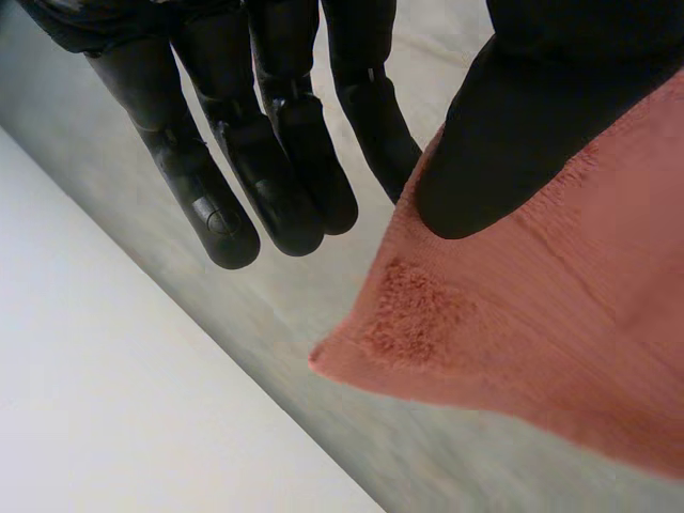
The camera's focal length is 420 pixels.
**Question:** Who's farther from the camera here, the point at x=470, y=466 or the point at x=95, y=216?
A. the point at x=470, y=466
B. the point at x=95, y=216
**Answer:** B. the point at x=95, y=216

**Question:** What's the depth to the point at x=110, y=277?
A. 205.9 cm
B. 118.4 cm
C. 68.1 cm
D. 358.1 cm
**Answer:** C. 68.1 cm

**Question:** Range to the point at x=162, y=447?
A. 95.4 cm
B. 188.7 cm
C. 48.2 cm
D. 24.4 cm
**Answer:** C. 48.2 cm

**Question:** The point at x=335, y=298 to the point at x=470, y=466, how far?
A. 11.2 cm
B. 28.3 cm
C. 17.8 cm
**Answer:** B. 28.3 cm

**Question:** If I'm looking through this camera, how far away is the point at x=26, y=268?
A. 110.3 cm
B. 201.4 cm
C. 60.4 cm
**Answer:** C. 60.4 cm

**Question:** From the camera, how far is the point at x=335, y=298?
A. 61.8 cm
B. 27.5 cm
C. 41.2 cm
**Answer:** A. 61.8 cm

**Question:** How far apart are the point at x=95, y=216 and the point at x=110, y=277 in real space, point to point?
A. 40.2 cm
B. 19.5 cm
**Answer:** B. 19.5 cm

